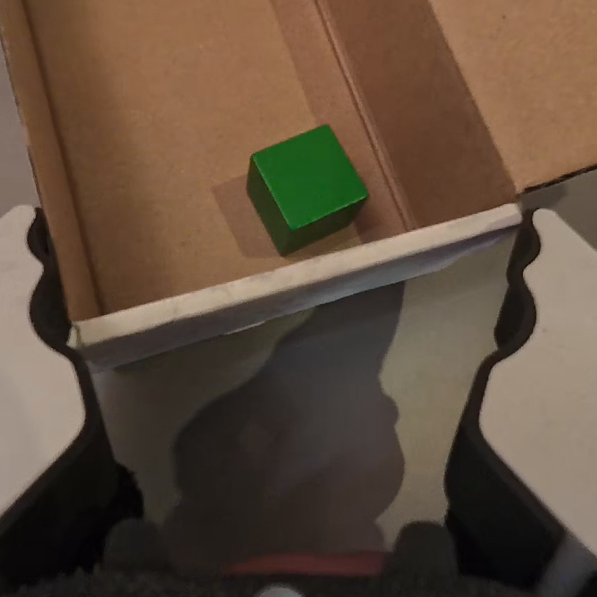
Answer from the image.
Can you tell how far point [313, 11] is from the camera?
It's 19 cm away.
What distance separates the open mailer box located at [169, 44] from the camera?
The depth is 18 cm.
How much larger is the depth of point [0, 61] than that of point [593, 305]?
Something like 7 cm.
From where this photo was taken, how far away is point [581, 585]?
The depth is 6 cm.
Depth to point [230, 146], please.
Point [230, 146] sits about 17 cm away.
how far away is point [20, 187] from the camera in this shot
Approximately 16 cm.
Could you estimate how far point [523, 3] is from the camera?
It's 13 cm away.
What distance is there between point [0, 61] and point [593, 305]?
Roughly 18 cm in a straight line.
